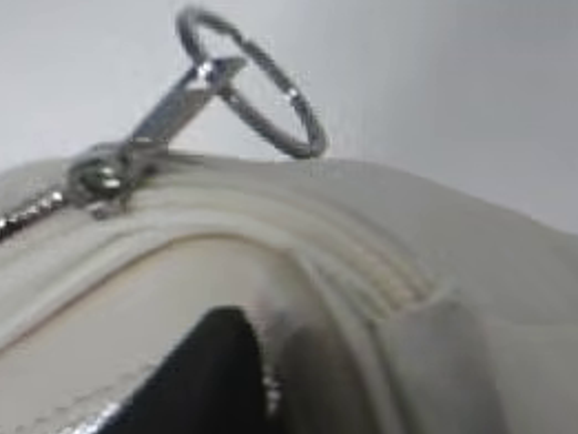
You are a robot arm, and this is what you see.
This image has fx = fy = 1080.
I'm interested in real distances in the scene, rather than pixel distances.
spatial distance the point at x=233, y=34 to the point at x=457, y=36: 62mm
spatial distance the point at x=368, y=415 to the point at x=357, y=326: 9mm
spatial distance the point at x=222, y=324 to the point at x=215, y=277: 7mm
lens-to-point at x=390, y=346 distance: 112mm
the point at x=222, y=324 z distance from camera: 117mm
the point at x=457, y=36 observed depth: 231mm
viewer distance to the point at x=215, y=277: 122mm
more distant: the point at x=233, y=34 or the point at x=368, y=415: the point at x=233, y=34
